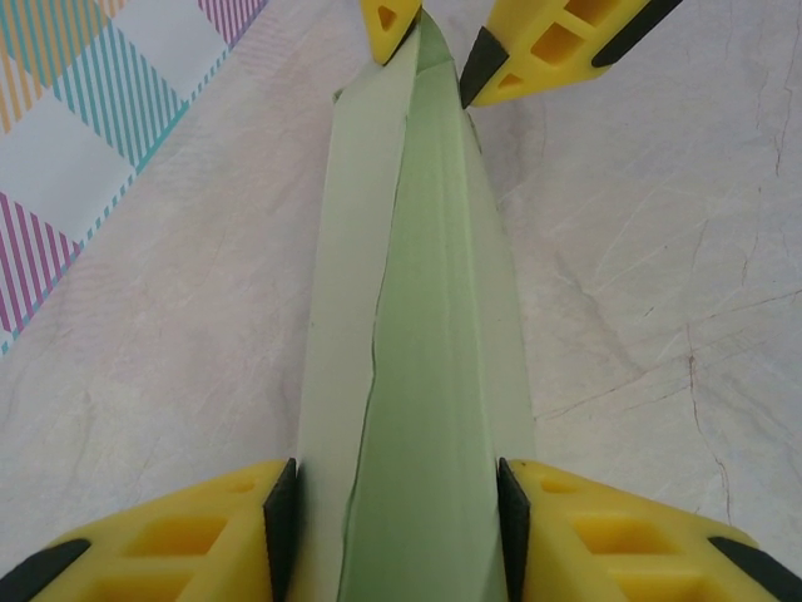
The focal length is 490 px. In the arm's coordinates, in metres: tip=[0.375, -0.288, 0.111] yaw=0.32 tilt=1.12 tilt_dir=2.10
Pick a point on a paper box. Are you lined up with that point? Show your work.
Paper box: pixel (426, 314)
Going straight down, the gripper lands at: (398, 488)
Offset right in the picture ≈ 0.013 m
Offset up in the picture ≈ 0.028 m
Picture right, in the arm's axes = (cos(yaw), sin(yaw)) = (cos(0.32), sin(0.32)) = (0.949, 0.315)
Picture up, in the arm's axes = (-sin(yaw), cos(yaw)) = (-0.315, 0.949)
Move = offset right * picture right + offset up * picture up = 0.013 * (0.949, 0.315) + 0.028 * (-0.315, 0.949) = (0.004, 0.031) m
Target = tip + move = (0.375, -0.288) + (0.004, 0.031) = (0.379, -0.257) m
Distance to move = sqrt(0.004^2 + 0.031^2) = 0.031 m
Lined up (within 0.02 m)? 0.031 >= 0.02, so no
